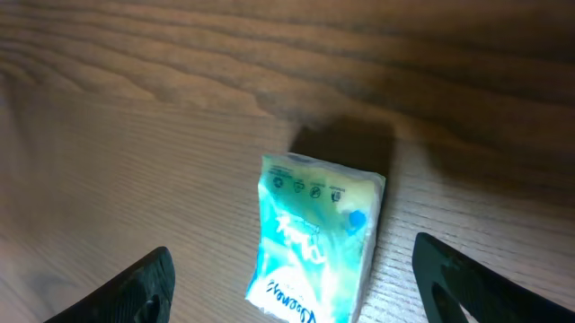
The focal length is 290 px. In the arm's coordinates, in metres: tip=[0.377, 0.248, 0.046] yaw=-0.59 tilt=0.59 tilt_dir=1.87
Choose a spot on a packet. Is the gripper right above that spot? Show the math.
Packet: at (320, 196)
Spot straight below the gripper: (313, 243)
Gap right in the picture ≈ 0.003 m
Gap up in the picture ≈ 0.020 m
Picture right, in the arm's axes = (cos(yaw), sin(yaw)) = (cos(-0.59), sin(-0.59)) = (0.831, -0.556)
Picture up, in the arm's axes = (-sin(yaw), cos(yaw)) = (0.556, 0.831)
Move = gap right × picture right + gap up × picture up = 0.003 × (0.831, -0.556) + 0.020 × (0.556, 0.831) = (0.014, 0.015) m
Goal = tip + move = (0.377, 0.248) + (0.014, 0.015) = (0.391, 0.263) m
Length of the move = √(0.014² + 0.015²) = 0.021 m
Lined up (within 0.02 m)? 0.021 ≥ 0.02, so no
